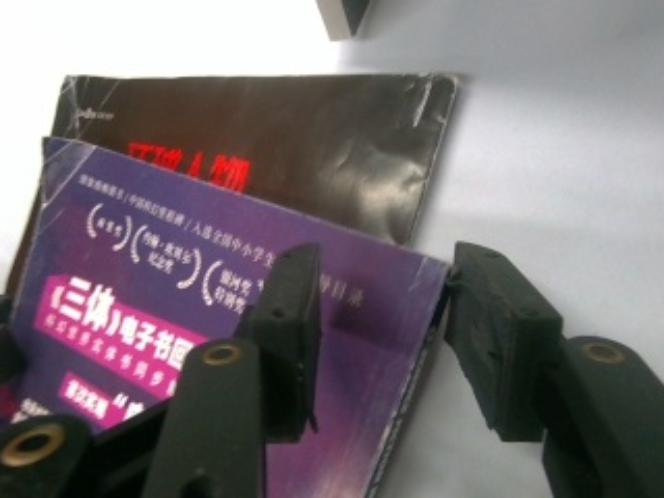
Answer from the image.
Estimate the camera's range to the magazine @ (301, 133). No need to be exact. It's 15 centimeters away.
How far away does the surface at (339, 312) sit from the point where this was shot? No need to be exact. I'd estimate 11 centimeters.
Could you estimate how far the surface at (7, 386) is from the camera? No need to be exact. Somewhere near 20 centimeters.
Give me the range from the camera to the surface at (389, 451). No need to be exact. Looks like 11 centimeters.
